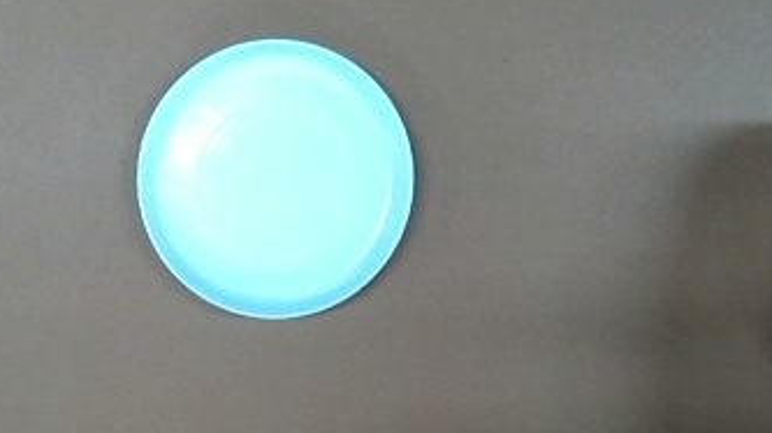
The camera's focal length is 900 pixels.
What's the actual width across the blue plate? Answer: About 186 mm, judging by the image.
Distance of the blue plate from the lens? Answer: About 609 mm from the camera.
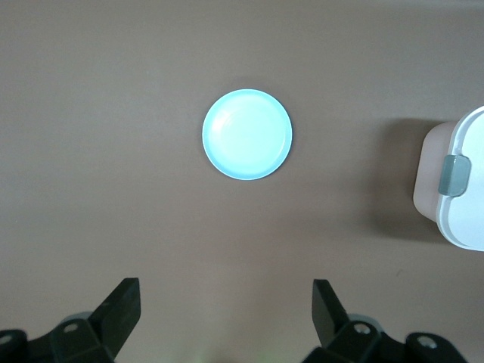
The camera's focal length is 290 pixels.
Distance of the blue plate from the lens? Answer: About 612 mm from the camera.
